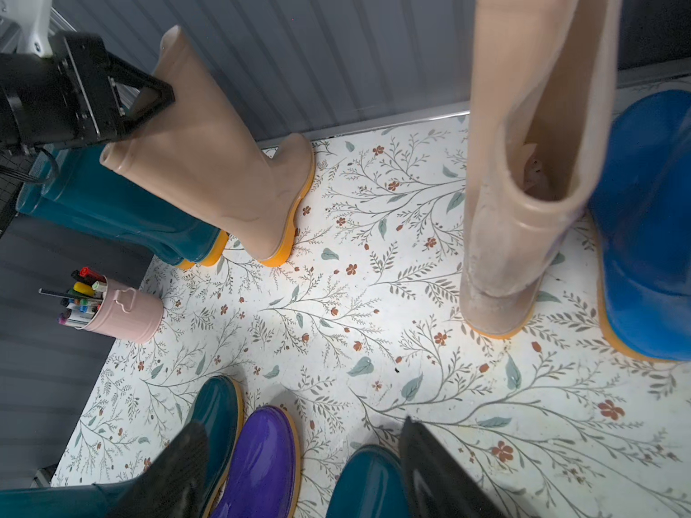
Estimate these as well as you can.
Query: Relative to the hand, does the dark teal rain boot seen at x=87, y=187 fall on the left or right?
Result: left
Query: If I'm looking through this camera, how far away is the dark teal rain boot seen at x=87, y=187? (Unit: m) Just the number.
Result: 0.400
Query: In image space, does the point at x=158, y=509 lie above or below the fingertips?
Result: below
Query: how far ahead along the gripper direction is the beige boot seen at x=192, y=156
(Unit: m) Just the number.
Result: 0.279
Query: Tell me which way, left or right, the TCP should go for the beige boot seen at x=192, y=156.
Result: left
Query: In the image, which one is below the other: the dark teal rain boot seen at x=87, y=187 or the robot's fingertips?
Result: the robot's fingertips
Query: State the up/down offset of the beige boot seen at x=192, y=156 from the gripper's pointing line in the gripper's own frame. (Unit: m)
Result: 0.039 up
